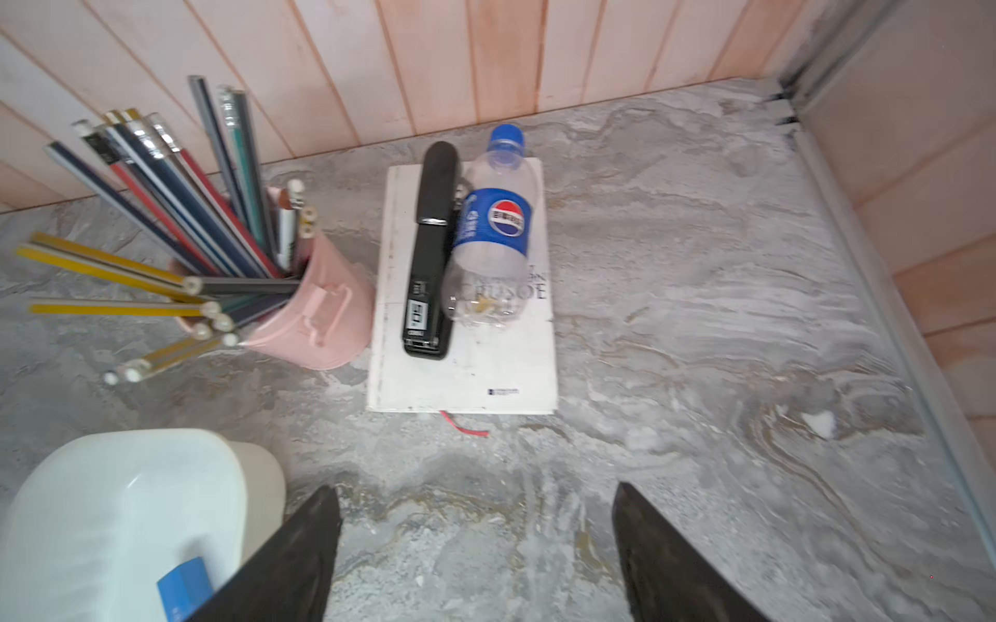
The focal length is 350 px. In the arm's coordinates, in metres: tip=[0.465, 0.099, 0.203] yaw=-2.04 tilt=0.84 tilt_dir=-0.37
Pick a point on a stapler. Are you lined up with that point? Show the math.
Stapler: at (428, 253)
Where the gripper would land, going straight down: (505, 471)
Gap right in the image ≈ -0.053 m
Gap up in the image ≈ 0.141 m
Image right, in the arm's axes = (cos(yaw), sin(yaw)) = (cos(-2.04), sin(-2.04)) = (-0.452, -0.892)
Image up, in the arm's axes = (-sin(yaw), cos(yaw)) = (0.892, -0.452)
Move = gap right × image right + gap up × image up = -0.053 × (-0.452, -0.892) + 0.141 × (0.892, -0.452) = (0.150, -0.016) m
New position = tip + move = (0.465, 0.099) + (0.150, -0.016) = (0.615, 0.083) m
Distance to move = √(0.150² + (-0.016)²) = 0.151 m
Lined up (within 0.02 m)? 0.151 ≥ 0.02, so no
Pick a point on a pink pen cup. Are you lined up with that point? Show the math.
Pink pen cup: at (323, 333)
Where the gripper would land, going straight down: (505, 471)
Gap right in the image ≈ -0.123 m
Gap up in the image ≈ 0.083 m
Image right, in the arm's axes = (cos(yaw), sin(yaw)) = (cos(-2.04), sin(-2.04)) = (-0.452, -0.892)
Image up, in the arm's axes = (-sin(yaw), cos(yaw)) = (0.892, -0.452)
Move = gap right × image right + gap up × image up = -0.123 × (-0.452, -0.892) + 0.083 × (0.892, -0.452) = (0.130, 0.072) m
New position = tip + move = (0.465, 0.099) + (0.130, 0.072) = (0.595, 0.171) m
Distance to move = √(0.130² + 0.072²) = 0.149 m
Lined up (within 0.02 m)? 0.149 ≥ 0.02, so no
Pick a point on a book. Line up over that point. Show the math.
Book: at (463, 371)
Where the gripper would land, going straight down: (505, 471)
Gap right in the image ≈ -0.033 m
Gap up in the image ≈ 0.069 m
Image right, in the arm's axes = (cos(yaw), sin(yaw)) = (cos(-2.04), sin(-2.04)) = (-0.452, -0.892)
Image up, in the arm's axes = (-sin(yaw), cos(yaw)) = (0.892, -0.452)
Move = gap right × image right + gap up × image up = -0.033 × (-0.452, -0.892) + 0.069 × (0.892, -0.452) = (0.076, -0.002) m
New position = tip + move = (0.465, 0.099) + (0.076, -0.002) = (0.541, 0.097) m
Distance to move = √(0.076² + (-0.002)²) = 0.076 m
Already lined up (within 0.02 m)? 0.076 ≥ 0.02, so no
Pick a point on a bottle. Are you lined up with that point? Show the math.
Bottle: at (493, 231)
Where the gripper would land, going straight down: (505, 471)
Gap right in the image ≈ -0.004 m
Gap up in the image ≈ 0.148 m
Image right, in the arm's axes = (cos(yaw), sin(yaw)) = (cos(-2.04), sin(-2.04)) = (-0.452, -0.892)
Image up, in the arm's axes = (-sin(yaw), cos(yaw)) = (0.892, -0.452)
Move = gap right × image right + gap up × image up = -0.004 × (-0.452, -0.892) + 0.148 × (0.892, -0.452) = (0.134, -0.063) m
New position = tip + move = (0.465, 0.099) + (0.134, -0.063) = (0.599, 0.036) m
Distance to move = √(0.134² + (-0.063)²) = 0.148 m
Lined up (within 0.02 m)? 0.148 ≥ 0.02, so no
